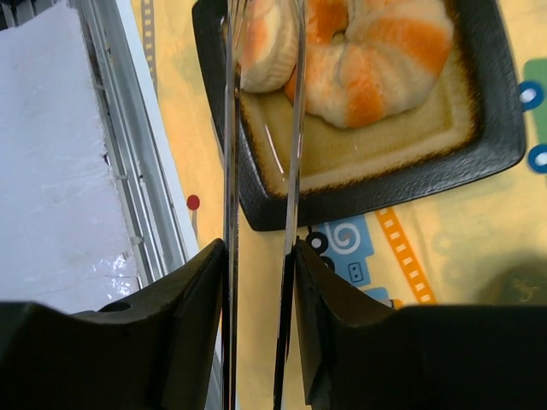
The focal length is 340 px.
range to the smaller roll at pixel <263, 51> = 21.1 cm.
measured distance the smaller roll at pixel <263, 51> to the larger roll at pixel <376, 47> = 6.9 cm.
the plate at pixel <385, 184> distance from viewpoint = 23.0 cm.
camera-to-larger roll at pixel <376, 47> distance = 19.5 cm.
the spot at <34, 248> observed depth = 37.0 cm.
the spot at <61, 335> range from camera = 3.9 cm.
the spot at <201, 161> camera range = 29.6 cm.
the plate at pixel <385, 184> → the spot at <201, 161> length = 15.7 cm.
